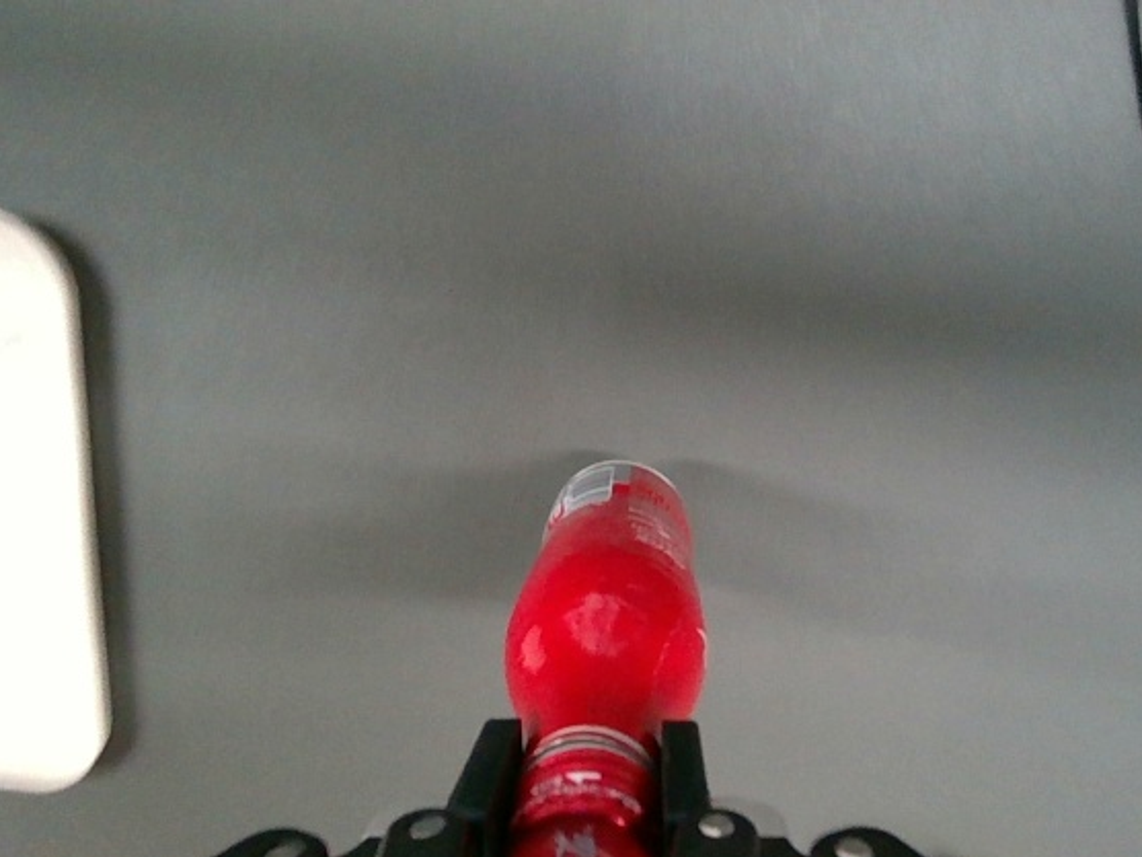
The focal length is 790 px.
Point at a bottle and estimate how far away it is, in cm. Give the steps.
Position in the image: (604, 617)
Edges: (510, 697), (697, 697)
Apparent span = 697 - 510 = 187 px
Actual span ≈ 4.2 cm
Distance = focal length * actual span / apparent span = 790 * 4.2 / 187 = 17.7 cm
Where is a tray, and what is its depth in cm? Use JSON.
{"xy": [23, 516], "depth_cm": 34.7}
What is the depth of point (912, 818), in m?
0.38
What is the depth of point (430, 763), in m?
0.38
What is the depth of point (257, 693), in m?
0.37
